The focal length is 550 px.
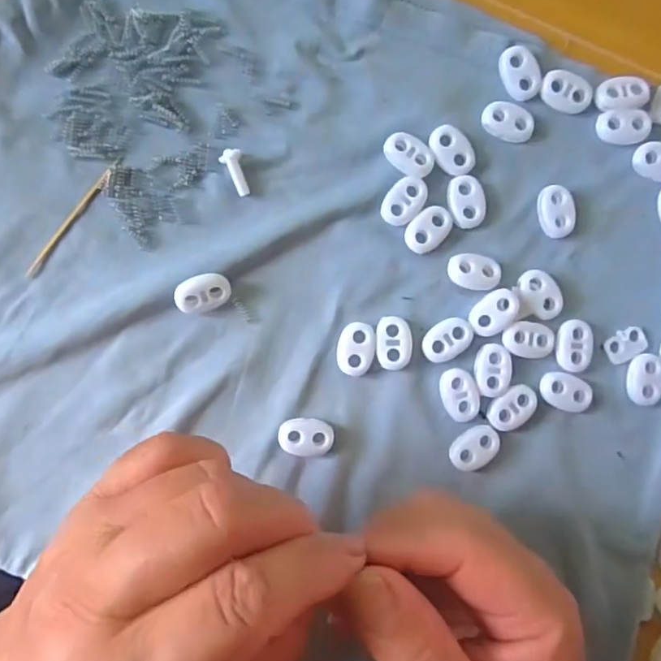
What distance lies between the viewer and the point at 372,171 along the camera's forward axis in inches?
9.19

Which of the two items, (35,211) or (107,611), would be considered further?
(35,211)

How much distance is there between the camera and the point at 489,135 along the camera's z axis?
23.8 centimetres

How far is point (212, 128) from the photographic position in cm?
23.0

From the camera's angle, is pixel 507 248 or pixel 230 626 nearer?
pixel 230 626

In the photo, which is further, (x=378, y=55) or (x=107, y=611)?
(x=378, y=55)

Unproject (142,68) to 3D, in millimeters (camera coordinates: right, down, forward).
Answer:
(-78, -108, 228)

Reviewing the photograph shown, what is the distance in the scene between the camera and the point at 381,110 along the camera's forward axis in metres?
0.235

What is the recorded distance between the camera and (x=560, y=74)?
23.4cm

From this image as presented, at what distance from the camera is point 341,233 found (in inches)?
9.23

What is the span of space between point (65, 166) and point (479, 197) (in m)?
0.172

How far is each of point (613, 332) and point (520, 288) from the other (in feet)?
0.153

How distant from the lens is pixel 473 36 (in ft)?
0.779

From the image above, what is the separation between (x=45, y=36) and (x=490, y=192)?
195 millimetres

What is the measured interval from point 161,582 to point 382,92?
0.201m

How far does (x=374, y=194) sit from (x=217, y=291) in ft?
0.253

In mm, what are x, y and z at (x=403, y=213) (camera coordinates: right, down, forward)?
(31, -50, 233)

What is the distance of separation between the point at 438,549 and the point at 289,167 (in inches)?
6.19

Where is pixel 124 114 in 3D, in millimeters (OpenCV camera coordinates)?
(-85, -89, 228)

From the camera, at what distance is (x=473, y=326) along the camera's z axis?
0.234 m

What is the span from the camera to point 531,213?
239 millimetres
